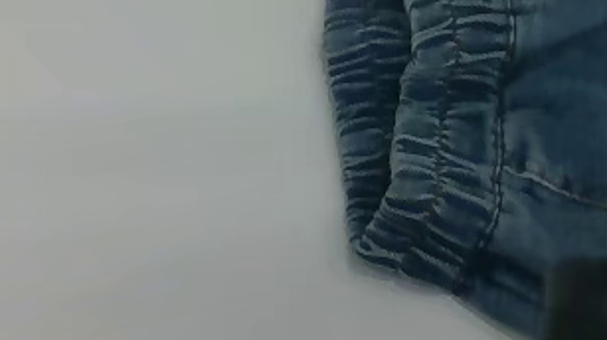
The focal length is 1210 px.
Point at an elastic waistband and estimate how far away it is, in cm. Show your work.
Position in the image: (418, 32)
Opposite edges: (328, 60), (512, 37)
Apparent size = sqrt((512 - 328)^2 + (60 - 37)^2) = 185 px
True size: about 7.5 cm
Distance = focal length * true size / apparent size = 1210 * 7.5 / 185 = 49.1 cm
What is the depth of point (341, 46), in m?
0.488
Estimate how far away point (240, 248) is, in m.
0.450
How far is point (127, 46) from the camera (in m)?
0.490
